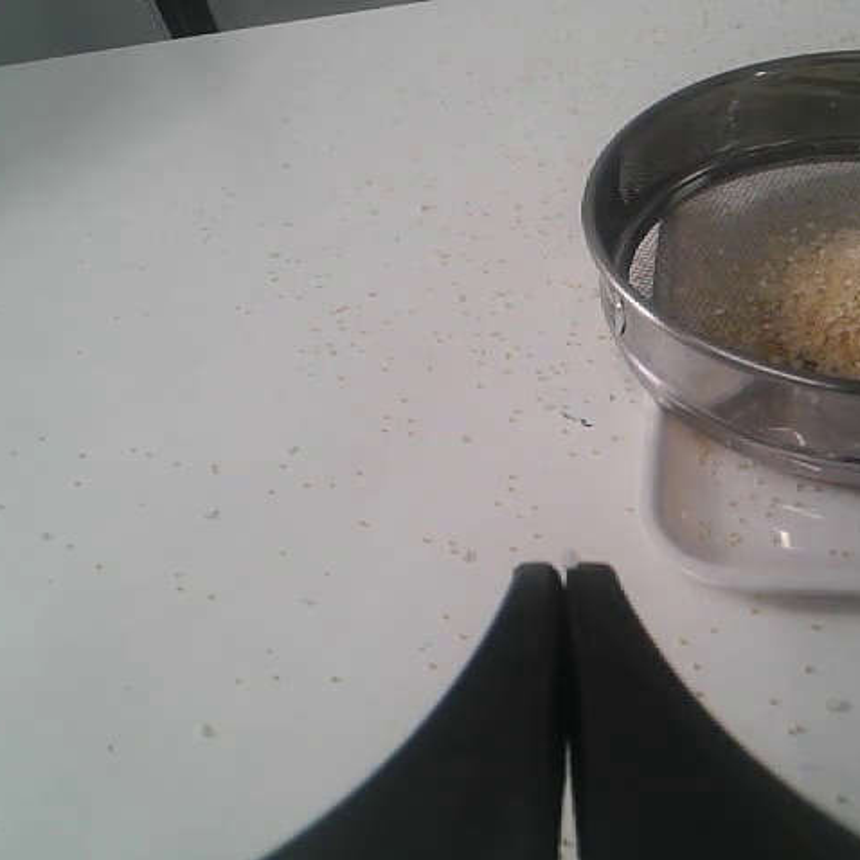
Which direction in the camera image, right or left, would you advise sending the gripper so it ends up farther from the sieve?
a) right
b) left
b) left
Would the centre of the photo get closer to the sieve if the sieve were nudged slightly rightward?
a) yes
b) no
b) no
